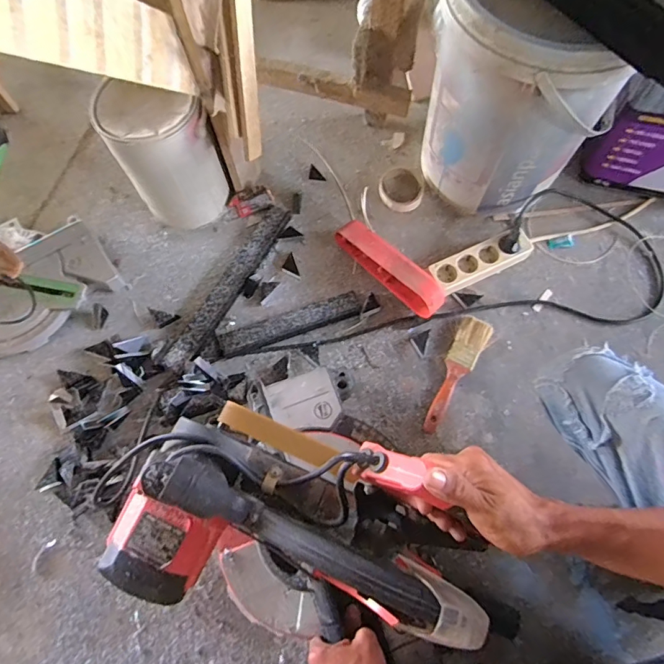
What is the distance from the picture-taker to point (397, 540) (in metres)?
0.495

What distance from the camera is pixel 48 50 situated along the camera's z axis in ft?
1.417

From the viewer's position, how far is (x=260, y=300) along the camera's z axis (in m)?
0.837

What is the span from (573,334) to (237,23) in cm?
71.9

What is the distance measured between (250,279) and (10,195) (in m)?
0.528

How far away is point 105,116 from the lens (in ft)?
2.325

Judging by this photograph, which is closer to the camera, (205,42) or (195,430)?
(195,430)

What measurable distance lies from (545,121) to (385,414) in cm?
50.6

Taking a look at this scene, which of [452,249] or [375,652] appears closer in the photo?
[375,652]

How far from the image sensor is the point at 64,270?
0.821m

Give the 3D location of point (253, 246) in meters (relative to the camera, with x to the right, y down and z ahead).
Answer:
(-0.149, -0.162, 0.858)

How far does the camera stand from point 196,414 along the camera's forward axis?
758 millimetres

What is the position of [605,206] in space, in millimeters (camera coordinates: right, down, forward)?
(530, -243, 876)

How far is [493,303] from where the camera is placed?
2.697ft

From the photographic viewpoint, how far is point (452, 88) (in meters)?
0.691

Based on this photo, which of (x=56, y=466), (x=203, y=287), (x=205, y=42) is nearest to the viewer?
(x=205, y=42)

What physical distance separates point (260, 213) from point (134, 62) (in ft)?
1.257

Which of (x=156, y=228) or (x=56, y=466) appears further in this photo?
(x=156, y=228)

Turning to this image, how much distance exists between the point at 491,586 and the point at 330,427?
32.9 cm

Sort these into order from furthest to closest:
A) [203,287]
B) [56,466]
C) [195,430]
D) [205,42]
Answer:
1. [203,287]
2. [56,466]
3. [205,42]
4. [195,430]

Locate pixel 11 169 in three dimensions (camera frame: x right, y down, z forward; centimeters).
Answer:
(-65.6, -33.3, 92.5)

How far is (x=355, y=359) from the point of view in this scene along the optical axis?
798 millimetres

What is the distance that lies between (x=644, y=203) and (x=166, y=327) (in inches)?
36.88
